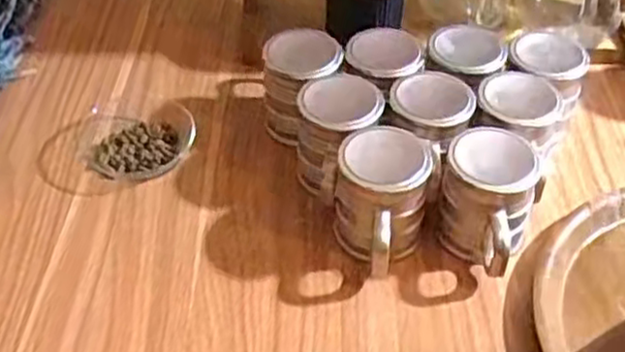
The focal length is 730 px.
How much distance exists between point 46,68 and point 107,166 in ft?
0.557

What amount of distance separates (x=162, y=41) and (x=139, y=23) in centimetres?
3.6

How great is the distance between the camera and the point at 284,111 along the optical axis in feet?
2.201

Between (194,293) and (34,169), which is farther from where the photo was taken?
(34,169)

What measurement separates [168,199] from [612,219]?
381mm

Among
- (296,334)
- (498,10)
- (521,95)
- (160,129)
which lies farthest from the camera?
(498,10)

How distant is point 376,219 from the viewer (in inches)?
21.85

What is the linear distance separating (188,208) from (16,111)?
0.706 ft

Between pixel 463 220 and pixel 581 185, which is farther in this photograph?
pixel 581 185

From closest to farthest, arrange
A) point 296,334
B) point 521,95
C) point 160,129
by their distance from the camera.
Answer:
point 296,334
point 521,95
point 160,129

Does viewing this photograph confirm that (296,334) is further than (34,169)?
No

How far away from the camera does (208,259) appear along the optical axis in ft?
1.956

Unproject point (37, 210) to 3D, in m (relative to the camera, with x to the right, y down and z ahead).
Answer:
(-0.236, 0.029, 0.641)

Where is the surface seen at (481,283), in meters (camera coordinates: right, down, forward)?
(0.135, 0.086, 0.585)

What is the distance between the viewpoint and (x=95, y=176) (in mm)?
659

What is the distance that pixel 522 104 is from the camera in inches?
24.06

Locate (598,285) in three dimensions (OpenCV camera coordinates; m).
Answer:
(0.223, 0.085, 0.565)

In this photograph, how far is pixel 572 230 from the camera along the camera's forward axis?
60.1 cm

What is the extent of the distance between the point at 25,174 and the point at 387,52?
34.5 centimetres

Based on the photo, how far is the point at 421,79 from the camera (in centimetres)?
61.3

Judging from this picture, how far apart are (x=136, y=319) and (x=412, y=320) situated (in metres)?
0.207

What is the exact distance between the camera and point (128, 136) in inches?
27.16

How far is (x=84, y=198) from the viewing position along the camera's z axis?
64.6 centimetres
